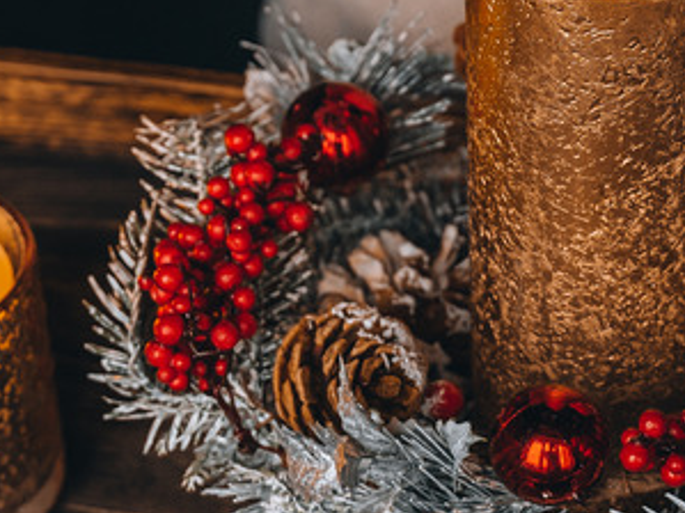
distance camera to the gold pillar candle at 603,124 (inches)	21
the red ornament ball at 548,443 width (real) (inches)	1
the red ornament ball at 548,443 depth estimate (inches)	22
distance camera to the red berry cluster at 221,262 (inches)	25
